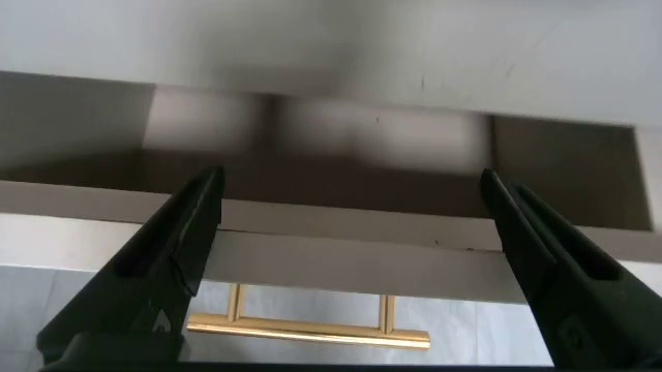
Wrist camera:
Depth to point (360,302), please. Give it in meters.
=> 0.633 meters or so.
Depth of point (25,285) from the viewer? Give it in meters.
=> Approximately 0.624 meters.
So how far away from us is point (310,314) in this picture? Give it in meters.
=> 0.625 meters from the camera.
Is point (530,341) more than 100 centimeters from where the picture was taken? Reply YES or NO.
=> NO
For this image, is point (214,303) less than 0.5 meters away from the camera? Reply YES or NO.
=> NO
